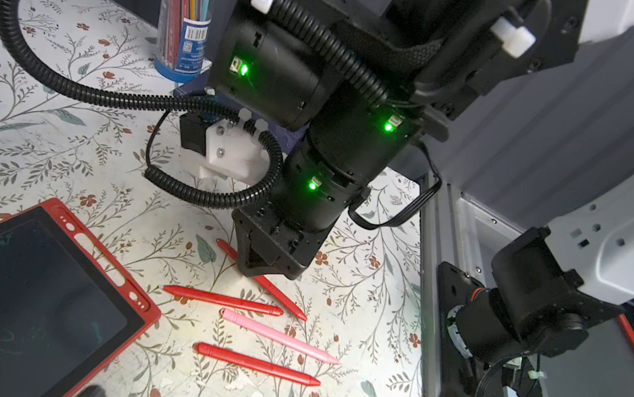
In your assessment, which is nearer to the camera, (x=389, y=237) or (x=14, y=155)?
(x=14, y=155)

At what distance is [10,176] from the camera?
26.5 centimetres

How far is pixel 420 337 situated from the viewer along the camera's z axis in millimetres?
388

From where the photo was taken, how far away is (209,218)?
34.6 centimetres

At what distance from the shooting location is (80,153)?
316 mm

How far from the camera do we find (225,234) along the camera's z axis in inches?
13.52

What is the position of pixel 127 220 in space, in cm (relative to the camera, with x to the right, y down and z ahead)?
(-18.1, 2.0, 29.7)

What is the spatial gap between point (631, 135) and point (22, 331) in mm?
762

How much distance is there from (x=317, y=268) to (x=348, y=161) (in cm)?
20.6

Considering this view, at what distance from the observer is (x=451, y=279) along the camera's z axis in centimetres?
46.6

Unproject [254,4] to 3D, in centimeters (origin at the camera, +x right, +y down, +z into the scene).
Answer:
(-2.8, -7.8, 14.4)

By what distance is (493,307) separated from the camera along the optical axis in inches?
14.73

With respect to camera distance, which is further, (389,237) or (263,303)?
(389,237)

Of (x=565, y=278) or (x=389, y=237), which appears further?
(x=389, y=237)

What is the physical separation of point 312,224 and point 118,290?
170mm

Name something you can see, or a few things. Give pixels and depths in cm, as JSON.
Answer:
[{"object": "red stylus", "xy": [291, 304], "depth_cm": 32.5}]

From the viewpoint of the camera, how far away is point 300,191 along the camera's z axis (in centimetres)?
21.9

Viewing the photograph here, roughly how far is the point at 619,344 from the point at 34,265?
2.547 ft
